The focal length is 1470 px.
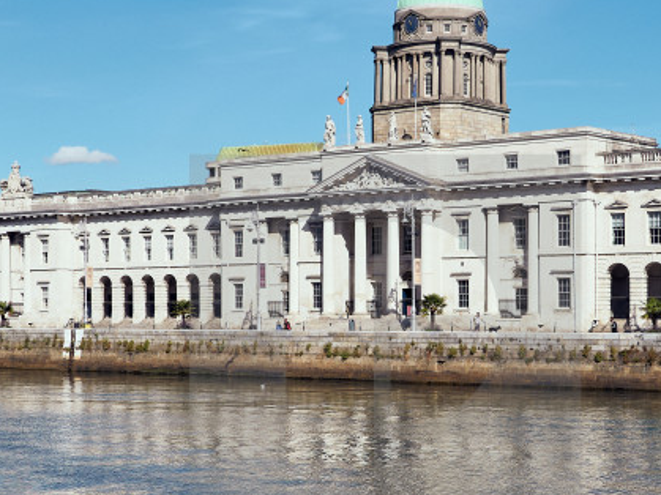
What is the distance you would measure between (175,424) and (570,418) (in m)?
13.8

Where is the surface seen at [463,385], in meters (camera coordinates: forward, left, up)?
(72.17, -6.55, -6.83)

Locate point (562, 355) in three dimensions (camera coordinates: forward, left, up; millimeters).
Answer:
(69081, -10989, -5127)

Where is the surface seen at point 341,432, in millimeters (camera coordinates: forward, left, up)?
(46368, -356, -5885)

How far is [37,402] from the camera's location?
2446 inches

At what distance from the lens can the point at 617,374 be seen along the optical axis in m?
66.6

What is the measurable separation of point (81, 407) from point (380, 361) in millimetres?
21151

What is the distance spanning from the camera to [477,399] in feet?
209

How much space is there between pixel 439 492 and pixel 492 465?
5.41m

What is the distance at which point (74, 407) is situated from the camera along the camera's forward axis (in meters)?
59.3

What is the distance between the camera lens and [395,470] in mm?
35726

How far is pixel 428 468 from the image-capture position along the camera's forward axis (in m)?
36.1

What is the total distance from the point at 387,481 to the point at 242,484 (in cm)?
334

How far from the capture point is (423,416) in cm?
5328

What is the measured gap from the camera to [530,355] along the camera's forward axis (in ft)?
230

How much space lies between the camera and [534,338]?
232 feet
